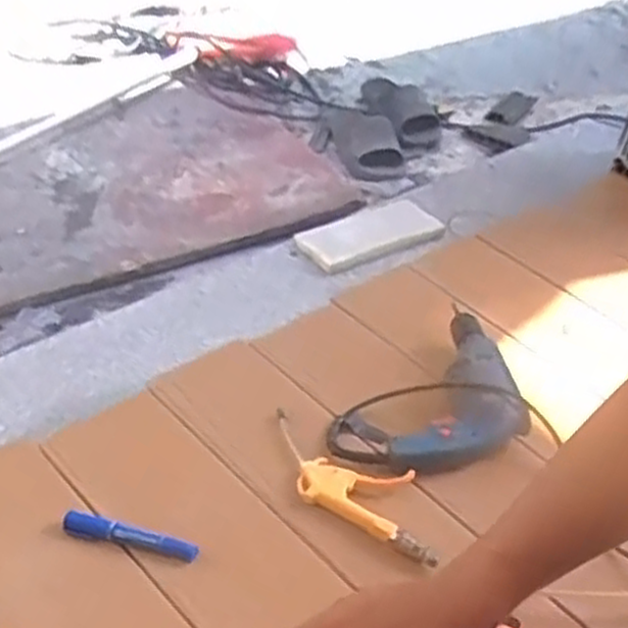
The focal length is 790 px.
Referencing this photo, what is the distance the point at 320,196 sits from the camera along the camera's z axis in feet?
4.796

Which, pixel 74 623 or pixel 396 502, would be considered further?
pixel 396 502

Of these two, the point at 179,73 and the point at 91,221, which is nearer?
the point at 91,221

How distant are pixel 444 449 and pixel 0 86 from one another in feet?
4.561

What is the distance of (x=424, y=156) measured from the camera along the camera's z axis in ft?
5.470

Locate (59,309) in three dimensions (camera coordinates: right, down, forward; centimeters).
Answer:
(-38.1, 0.4, 125.1)

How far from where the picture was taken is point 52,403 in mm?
1002

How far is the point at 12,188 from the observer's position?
57.91 inches

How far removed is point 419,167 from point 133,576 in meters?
1.070

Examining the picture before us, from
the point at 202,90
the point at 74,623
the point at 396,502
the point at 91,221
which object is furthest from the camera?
the point at 202,90

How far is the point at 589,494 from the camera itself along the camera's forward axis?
46.7 cm

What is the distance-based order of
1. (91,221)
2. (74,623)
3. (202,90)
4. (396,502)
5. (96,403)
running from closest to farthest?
(74,623)
(396,502)
(96,403)
(91,221)
(202,90)

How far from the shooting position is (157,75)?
71.88 inches

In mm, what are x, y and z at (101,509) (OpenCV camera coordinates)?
(-228, 211, 841)

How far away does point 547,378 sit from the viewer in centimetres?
106.6

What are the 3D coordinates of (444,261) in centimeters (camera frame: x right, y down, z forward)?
(19.2, -6.8, 119.4)

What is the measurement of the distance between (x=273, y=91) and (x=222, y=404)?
3.243ft

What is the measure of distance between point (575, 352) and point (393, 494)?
1.265 ft

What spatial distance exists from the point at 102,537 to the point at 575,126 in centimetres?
134.3

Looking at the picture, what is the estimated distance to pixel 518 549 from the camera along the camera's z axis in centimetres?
47.7

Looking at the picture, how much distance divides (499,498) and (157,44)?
1.429 metres

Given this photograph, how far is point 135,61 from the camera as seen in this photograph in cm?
189.2

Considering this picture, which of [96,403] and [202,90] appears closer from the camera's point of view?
[96,403]
